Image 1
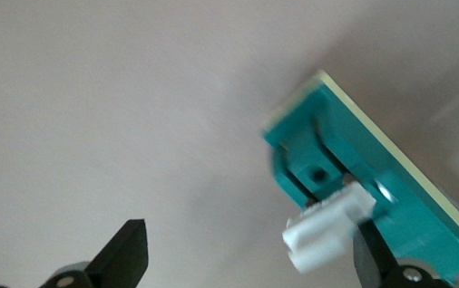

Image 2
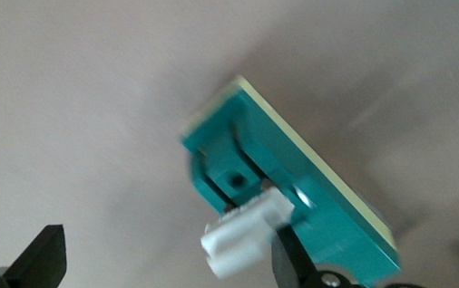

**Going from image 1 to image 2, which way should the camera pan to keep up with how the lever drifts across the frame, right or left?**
left

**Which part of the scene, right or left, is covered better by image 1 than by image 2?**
left

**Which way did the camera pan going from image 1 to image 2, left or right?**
right

